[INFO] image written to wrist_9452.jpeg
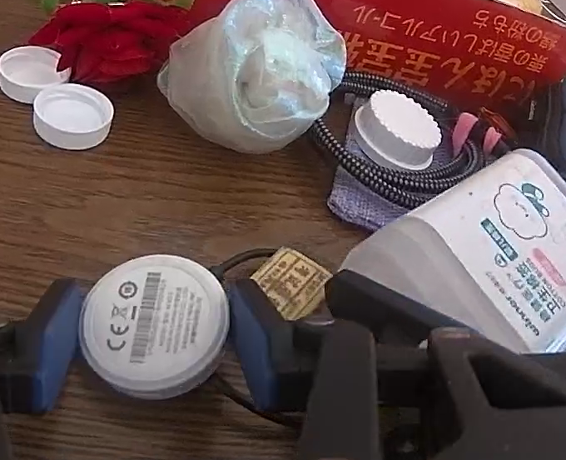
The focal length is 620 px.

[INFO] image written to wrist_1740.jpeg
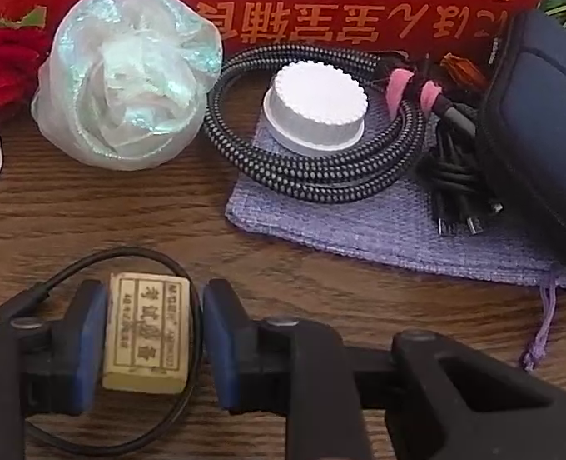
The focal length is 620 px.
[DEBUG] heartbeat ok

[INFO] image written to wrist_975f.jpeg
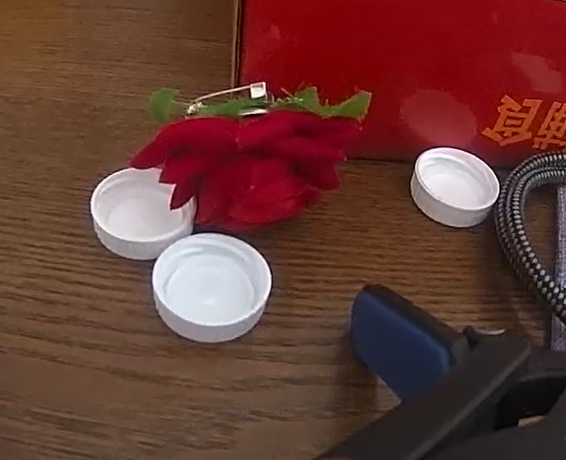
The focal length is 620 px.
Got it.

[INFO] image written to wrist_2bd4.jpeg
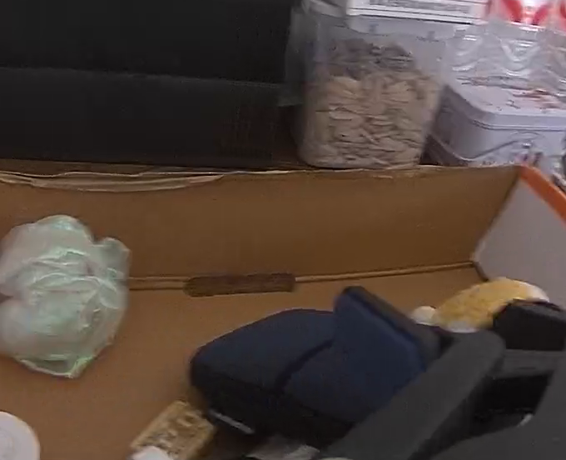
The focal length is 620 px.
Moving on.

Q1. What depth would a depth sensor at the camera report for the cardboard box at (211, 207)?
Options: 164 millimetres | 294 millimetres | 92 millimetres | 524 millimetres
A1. 294 millimetres

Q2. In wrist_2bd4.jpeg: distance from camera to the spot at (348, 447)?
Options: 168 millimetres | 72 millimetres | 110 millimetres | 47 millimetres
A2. 72 millimetres

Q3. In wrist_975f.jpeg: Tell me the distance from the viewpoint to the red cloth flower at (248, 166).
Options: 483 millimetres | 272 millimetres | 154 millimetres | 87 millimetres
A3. 154 millimetres

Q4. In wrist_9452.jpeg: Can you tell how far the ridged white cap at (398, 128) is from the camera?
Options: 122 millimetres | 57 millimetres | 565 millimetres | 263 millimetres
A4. 263 millimetres

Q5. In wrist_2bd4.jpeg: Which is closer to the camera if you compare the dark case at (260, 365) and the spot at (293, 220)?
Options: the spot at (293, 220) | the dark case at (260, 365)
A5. the dark case at (260, 365)

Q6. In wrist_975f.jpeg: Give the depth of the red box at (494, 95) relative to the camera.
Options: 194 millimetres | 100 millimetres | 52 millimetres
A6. 194 millimetres

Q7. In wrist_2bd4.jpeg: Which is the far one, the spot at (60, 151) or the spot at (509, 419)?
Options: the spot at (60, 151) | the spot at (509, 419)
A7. the spot at (60, 151)

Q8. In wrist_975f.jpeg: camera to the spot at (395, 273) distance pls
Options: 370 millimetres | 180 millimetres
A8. 180 millimetres

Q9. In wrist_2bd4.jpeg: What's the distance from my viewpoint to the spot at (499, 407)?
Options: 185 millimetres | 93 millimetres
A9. 93 millimetres

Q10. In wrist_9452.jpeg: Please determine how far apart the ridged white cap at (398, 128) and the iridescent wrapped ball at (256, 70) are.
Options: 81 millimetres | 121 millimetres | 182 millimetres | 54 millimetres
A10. 81 millimetres

